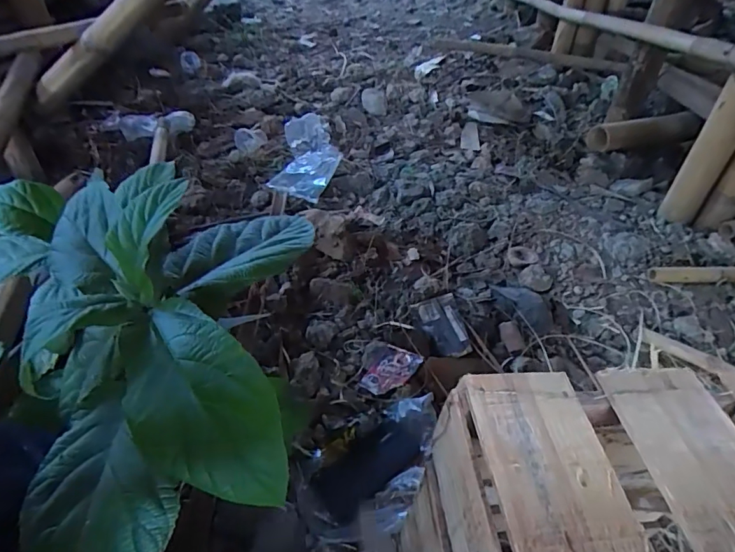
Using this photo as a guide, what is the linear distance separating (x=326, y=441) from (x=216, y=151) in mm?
928

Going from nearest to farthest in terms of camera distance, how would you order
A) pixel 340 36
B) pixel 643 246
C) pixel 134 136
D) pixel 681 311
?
1. pixel 681 311
2. pixel 643 246
3. pixel 134 136
4. pixel 340 36

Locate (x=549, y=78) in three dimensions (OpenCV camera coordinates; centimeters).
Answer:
(69.1, -74.9, 174.3)

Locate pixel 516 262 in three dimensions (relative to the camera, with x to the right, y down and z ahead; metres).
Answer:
(0.346, -0.032, 1.066)

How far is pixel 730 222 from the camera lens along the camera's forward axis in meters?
1.14

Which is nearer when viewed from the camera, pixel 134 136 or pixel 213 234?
pixel 213 234

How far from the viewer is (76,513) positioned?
1.284ft

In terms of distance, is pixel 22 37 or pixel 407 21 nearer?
pixel 22 37

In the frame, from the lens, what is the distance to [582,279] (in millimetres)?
1053

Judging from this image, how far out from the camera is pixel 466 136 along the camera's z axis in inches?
58.44

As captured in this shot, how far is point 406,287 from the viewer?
1.01m

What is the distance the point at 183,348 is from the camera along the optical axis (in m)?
0.41

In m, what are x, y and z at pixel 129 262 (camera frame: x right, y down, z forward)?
(-0.220, -0.013, 0.425)

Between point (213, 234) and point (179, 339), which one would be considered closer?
point (179, 339)

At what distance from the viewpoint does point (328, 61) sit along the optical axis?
6.437 feet

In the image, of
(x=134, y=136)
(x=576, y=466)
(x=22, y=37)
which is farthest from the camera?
(x=134, y=136)

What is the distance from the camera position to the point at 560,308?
100.1 cm

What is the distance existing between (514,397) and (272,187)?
0.92 meters

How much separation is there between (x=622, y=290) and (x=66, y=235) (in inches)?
41.12

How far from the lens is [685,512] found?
32.1 cm

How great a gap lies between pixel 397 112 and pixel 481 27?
3.002 ft

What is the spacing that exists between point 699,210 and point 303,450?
1.11m

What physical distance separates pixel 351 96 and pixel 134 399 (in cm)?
143.7
